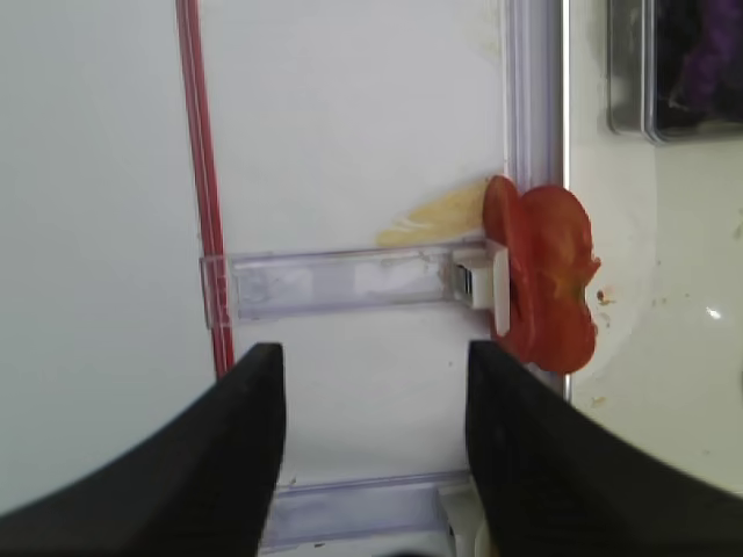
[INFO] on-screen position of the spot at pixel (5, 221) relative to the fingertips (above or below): Above.
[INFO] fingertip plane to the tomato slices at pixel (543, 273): 14.5 centimeters.
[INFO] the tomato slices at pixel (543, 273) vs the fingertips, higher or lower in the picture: Higher.
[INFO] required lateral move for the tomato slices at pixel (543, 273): Right.
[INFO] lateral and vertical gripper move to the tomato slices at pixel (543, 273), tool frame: Right by 8.2 centimeters; down by 3.8 centimeters.
